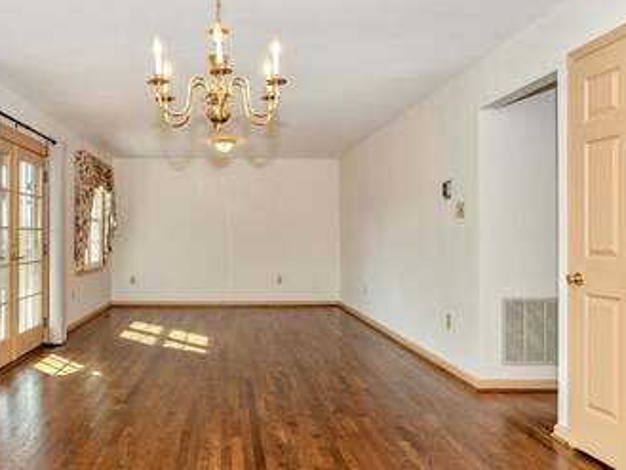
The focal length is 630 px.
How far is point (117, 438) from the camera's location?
3.40 m

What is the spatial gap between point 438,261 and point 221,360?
7.03 ft

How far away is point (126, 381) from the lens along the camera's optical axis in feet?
15.8

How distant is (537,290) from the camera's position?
190 inches

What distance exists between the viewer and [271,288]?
10.3 meters

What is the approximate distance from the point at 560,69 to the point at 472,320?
1.97 m

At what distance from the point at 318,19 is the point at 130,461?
268cm

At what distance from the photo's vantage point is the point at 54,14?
3.57 meters

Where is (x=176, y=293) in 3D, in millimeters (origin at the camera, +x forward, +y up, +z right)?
(10050, -962, -2230)

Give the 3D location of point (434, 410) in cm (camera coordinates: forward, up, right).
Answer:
(419, -115, 78)

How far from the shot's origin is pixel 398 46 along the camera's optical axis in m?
4.41

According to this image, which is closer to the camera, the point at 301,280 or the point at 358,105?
the point at 358,105

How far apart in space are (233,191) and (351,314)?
9.16 feet

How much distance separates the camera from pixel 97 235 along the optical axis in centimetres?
878

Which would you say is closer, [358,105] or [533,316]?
[533,316]

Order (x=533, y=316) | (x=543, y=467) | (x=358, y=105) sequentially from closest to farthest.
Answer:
(x=543, y=467) → (x=533, y=316) → (x=358, y=105)

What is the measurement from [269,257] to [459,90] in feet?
18.4

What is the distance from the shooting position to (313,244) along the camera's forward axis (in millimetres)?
10370

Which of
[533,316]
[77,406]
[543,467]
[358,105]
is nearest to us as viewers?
[543,467]

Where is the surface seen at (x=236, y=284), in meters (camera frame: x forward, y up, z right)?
(10.21, -0.81, -1.26)

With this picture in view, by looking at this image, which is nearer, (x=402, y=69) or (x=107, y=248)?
(x=402, y=69)

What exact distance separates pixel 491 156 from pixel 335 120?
2.61 meters

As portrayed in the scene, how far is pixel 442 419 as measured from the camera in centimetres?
398
